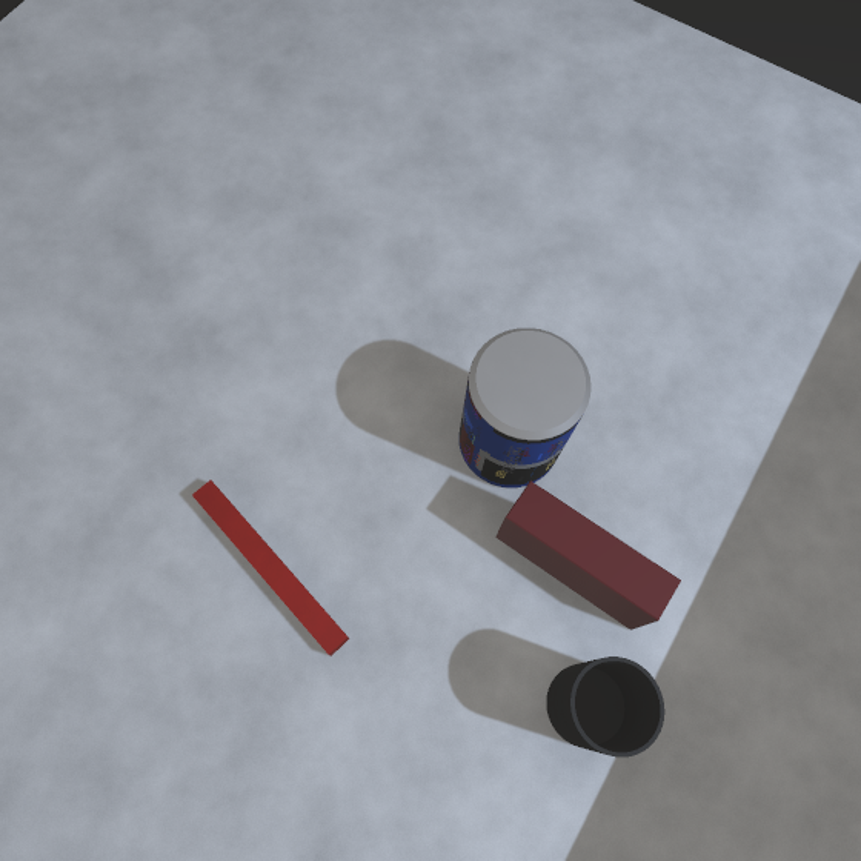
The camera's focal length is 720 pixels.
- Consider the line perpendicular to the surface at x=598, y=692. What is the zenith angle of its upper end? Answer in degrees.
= 0
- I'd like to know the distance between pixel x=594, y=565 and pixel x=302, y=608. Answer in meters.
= 0.190
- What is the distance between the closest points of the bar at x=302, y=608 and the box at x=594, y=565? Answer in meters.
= 0.121
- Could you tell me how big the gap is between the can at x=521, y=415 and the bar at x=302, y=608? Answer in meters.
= 0.141
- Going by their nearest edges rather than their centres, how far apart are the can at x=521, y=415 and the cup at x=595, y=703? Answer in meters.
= 0.124
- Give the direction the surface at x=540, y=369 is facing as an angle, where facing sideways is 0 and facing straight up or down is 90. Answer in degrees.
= 90
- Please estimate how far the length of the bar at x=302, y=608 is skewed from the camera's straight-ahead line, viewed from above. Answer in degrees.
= 47
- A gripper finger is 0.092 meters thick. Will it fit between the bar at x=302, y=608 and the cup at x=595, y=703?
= yes
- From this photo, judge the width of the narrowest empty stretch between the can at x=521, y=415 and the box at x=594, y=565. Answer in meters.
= 0.011
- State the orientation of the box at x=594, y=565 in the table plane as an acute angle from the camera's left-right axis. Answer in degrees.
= 35
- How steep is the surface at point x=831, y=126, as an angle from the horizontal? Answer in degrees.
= 0
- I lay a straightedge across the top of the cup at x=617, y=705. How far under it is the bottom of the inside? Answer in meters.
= 0.072
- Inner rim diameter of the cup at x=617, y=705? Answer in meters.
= 0.047
